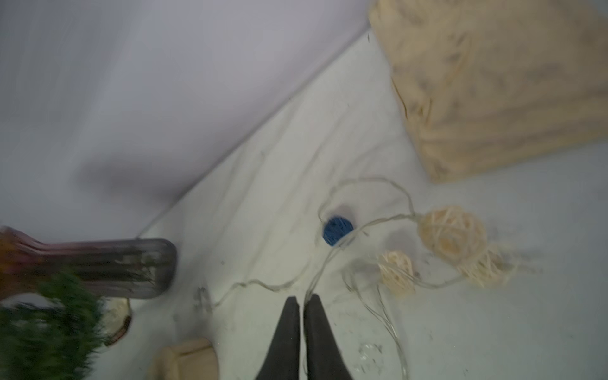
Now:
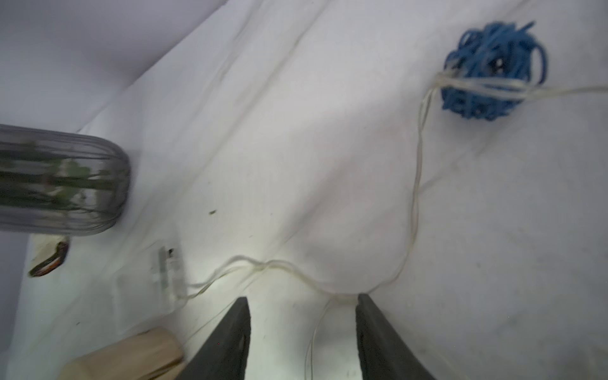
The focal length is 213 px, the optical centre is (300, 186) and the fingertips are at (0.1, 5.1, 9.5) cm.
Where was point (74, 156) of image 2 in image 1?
[148, 250]
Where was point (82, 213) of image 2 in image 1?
[150, 284]
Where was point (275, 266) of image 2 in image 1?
[252, 282]
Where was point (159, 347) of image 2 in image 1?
[199, 340]
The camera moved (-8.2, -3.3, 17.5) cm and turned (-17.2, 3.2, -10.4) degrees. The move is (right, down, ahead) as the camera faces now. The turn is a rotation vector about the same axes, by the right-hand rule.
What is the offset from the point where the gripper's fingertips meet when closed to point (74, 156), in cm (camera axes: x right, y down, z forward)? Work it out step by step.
Match in image 1: (148, 250)
Lens distortion: small
With the camera's turn undone = (148, 250) rotated by (17.2, -3.2, 10.4) degrees = (130, 156)
Disparity in x = 130 - 74 = 56 px
Pixels from centre = 130 - 300 = -170 px
Depth = (focal length · move right - pixels from centre · move ahead) / disparity = (213 · (-8.2) - (-170) · 17.5) / 56 = (-1746.6 - (-2975)) / 56 = 1228.4 / 56 = 21.9 cm
Right of the camera ≈ -23.3 cm
Down from the camera ≈ -2.9 cm
From the fingertips = (right, down, depth) - fingertips = (-23.3, -2.9, 21.9) - (0.1, 5.1, 9.5) = (-23.4, -8.0, 12.4) cm
If I closed now, would that point be between the fingertips? no
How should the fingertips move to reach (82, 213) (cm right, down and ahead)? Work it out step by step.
Match in image 1: (150, 284)
Lens distortion: small
With the camera's turn undone = (150, 284) rotated by (17.2, -3.2, 10.4) degrees = (133, 189)
Disparity in x = 133 - 82 = 51 px
Pixels from centre = 133 - 300 = -167 px
Depth = (focal length · move right - pixels from centre · move ahead) / disparity = (213 · (-8.2) - (-167) · 17.5) / 51 = (-1746.6 - (-2922.5)) / 51 = 1175.9 / 51 = 23.1 cm
Right of the camera = (x - centre x) · depth / focal length = (82 - 300) · 23.1 / 213 = -23.6 cm
Down from the camera = (y - centre y) · depth / focal length = (213 - 186) · 23.1 / 213 = 2.9 cm
From the fingertips = (right, down, depth) - fingertips = (-23.6, 2.9, 23.1) - (0.1, 5.1, 9.5) = (-23.7, -2.2, 13.6) cm
If I closed now, would that point be between the fingertips? no
